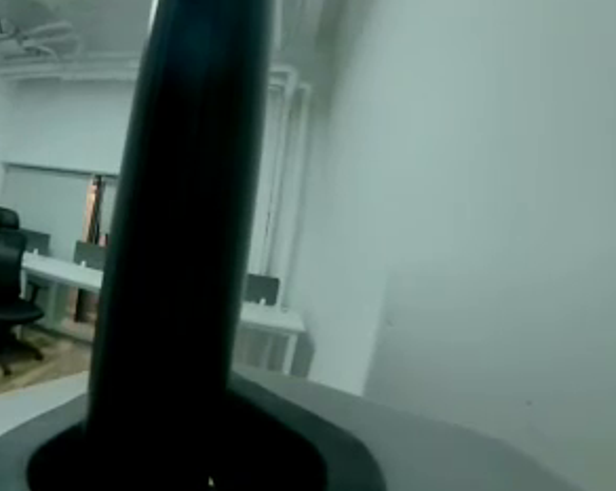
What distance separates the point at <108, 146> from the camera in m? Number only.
2.64

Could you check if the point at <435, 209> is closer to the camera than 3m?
Yes.

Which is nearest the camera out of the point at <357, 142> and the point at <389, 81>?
point at <389, 81>

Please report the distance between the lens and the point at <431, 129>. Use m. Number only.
1.11

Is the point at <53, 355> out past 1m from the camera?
Yes.

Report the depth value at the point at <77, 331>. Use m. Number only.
2.64

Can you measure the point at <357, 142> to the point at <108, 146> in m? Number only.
2.40

